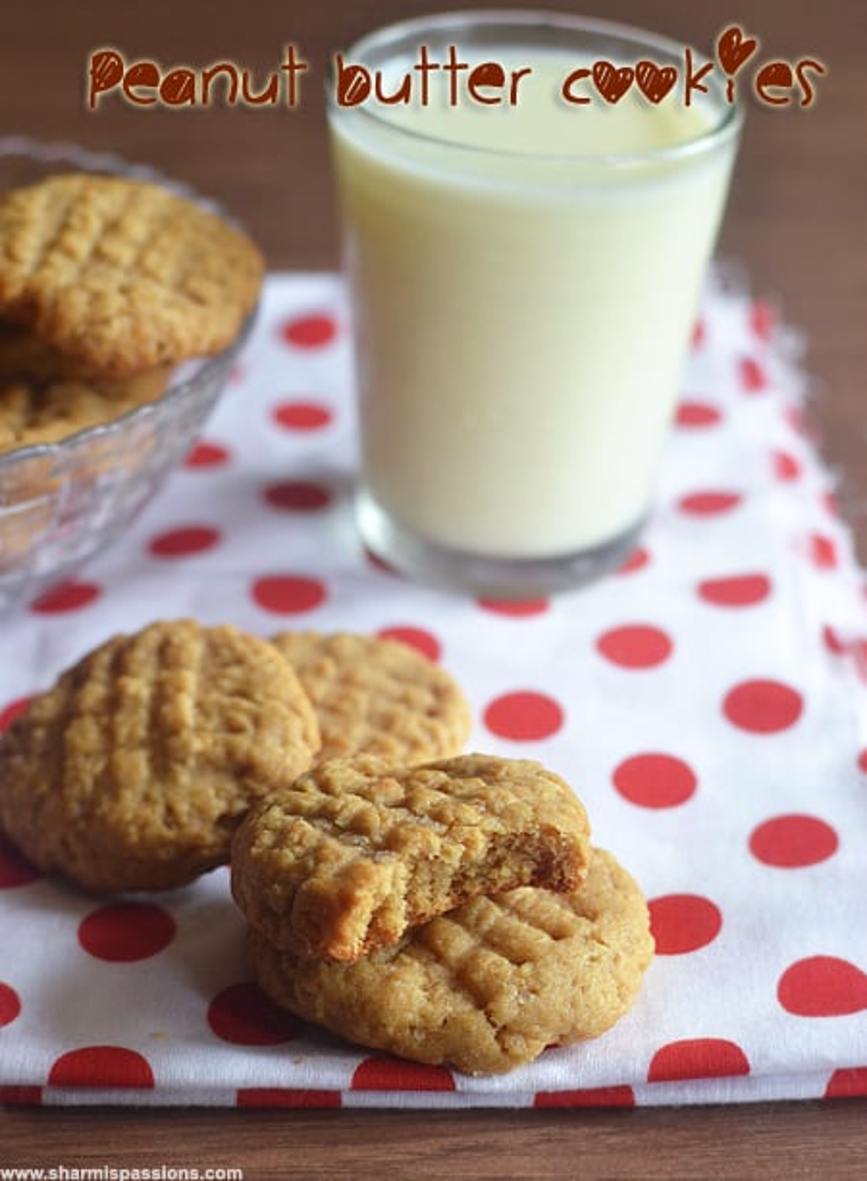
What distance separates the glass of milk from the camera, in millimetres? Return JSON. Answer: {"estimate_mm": 423}
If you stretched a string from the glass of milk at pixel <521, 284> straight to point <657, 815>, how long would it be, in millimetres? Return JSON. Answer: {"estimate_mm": 94}
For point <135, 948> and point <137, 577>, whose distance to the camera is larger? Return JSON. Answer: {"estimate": "point <137, 577>"}
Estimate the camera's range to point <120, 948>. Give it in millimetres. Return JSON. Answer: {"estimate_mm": 380}
